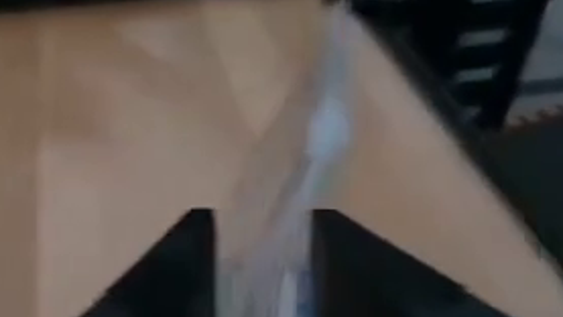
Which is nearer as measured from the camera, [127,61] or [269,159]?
[269,159]

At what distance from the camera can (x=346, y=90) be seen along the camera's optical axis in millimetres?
450

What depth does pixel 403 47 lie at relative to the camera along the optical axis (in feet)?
1.630

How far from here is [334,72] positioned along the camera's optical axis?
0.467 metres

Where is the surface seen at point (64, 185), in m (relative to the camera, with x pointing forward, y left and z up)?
(0.361, 0.123, -0.016)

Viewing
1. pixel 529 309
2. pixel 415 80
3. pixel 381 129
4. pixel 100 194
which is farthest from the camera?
pixel 415 80

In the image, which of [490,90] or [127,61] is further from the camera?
[490,90]

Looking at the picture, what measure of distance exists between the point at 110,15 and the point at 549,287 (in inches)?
14.41

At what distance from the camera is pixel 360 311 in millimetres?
84

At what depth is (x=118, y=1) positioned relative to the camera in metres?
0.534

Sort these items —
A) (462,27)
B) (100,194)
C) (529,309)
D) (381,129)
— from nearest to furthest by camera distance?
1. (529,309)
2. (100,194)
3. (381,129)
4. (462,27)

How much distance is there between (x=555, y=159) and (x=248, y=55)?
128.3cm

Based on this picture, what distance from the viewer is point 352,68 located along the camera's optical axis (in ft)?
1.555

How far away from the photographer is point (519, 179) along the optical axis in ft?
1.286

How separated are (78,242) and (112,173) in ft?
0.177

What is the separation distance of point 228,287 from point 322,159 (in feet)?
0.363

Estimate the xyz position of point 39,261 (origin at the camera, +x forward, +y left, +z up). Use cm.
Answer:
(31.9, 12.1, -5.1)

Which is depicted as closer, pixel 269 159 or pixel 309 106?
pixel 269 159

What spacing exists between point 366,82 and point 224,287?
0.204 metres

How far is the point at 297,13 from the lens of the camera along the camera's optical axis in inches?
20.97

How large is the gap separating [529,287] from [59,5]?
0.400 m

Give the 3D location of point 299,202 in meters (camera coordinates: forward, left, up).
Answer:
(0.364, -0.009, -0.023)

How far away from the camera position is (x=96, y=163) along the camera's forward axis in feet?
1.240
